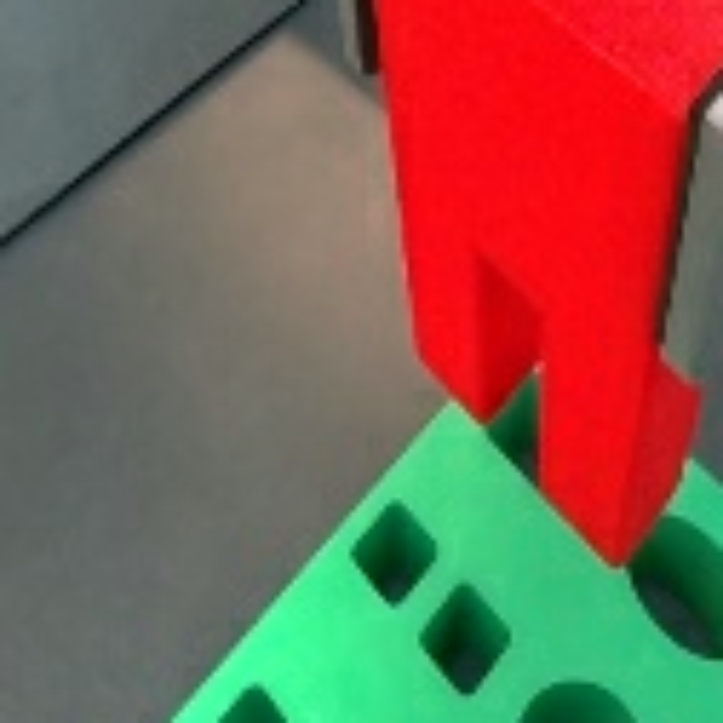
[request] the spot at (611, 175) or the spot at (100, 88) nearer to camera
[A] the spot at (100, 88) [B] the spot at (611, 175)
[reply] B
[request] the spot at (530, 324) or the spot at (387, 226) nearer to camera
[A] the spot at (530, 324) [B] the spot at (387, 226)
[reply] A
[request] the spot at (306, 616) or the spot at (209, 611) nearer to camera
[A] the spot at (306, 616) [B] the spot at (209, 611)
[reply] A
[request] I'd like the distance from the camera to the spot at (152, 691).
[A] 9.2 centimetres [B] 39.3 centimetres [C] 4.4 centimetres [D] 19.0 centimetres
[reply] B
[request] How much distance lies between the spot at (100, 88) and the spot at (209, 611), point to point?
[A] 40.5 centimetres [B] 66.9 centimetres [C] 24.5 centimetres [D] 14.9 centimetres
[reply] C
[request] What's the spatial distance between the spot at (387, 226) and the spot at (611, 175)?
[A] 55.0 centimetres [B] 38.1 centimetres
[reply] B
